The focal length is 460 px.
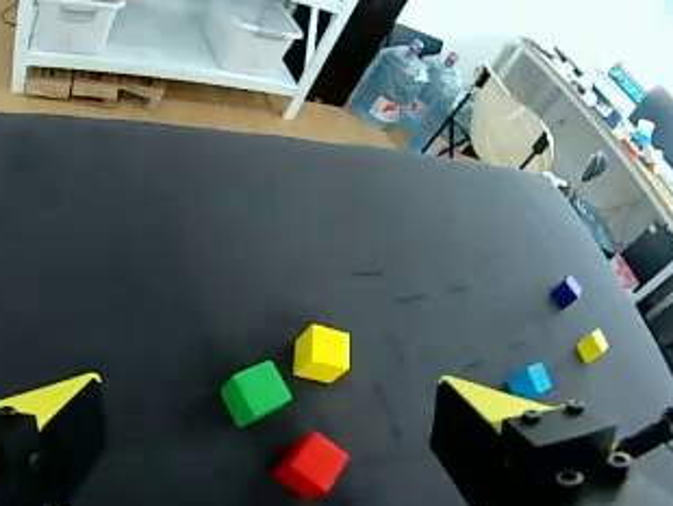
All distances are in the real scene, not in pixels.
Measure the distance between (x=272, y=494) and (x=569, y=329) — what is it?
476mm

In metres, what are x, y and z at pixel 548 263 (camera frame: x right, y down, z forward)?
(0.324, 0.021, 0.646)

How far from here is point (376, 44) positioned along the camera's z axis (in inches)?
74.20

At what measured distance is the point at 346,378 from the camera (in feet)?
1.131

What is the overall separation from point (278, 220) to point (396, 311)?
13.6cm

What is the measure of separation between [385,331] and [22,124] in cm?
36.9

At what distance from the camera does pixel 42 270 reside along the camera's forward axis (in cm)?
26.4

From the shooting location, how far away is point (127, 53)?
1.338 metres

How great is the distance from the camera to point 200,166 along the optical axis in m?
0.402

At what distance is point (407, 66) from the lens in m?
1.967

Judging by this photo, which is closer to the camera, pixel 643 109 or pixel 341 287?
pixel 341 287

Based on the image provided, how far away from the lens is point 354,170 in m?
0.523

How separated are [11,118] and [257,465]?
350 millimetres

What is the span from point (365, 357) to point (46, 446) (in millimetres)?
310

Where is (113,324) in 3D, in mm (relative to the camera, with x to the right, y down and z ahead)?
(-144, 50, 272)

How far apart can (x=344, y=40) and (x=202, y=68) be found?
0.644m

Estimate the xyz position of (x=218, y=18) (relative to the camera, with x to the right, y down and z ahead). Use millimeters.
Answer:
(-429, -889, 1527)

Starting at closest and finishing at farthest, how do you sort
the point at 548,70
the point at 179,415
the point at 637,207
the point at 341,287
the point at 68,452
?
the point at 68,452 → the point at 179,415 → the point at 341,287 → the point at 548,70 → the point at 637,207

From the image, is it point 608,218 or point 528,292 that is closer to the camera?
point 528,292

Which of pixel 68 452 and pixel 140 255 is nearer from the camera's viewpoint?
pixel 68 452

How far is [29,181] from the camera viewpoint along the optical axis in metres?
0.294

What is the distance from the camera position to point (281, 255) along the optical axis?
1.268ft

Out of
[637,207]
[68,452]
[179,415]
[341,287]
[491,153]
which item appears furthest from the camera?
[637,207]
